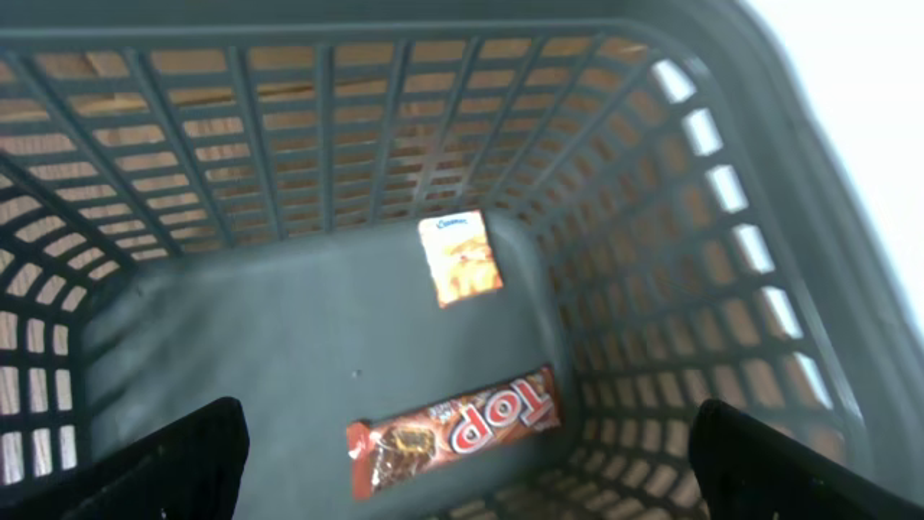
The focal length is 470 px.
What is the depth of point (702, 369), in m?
0.288
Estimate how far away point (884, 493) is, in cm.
6.0
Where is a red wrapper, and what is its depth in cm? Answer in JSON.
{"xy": [402, 447], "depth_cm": 35.1}
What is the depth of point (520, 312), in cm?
42.2
